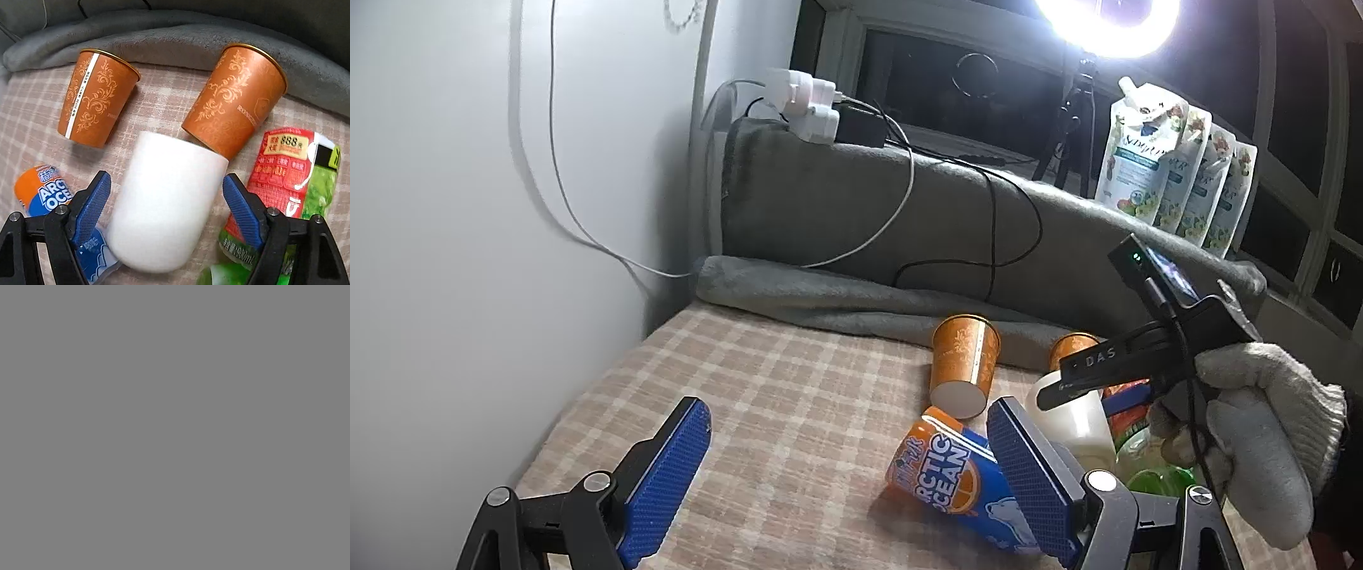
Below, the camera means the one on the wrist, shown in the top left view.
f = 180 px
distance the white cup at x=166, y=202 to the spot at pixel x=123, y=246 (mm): 39
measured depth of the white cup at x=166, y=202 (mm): 87
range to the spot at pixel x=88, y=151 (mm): 175
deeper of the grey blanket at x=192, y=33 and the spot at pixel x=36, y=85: spot at pixel x=36, y=85
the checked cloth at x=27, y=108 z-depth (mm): 202
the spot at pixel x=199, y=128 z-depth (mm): 114
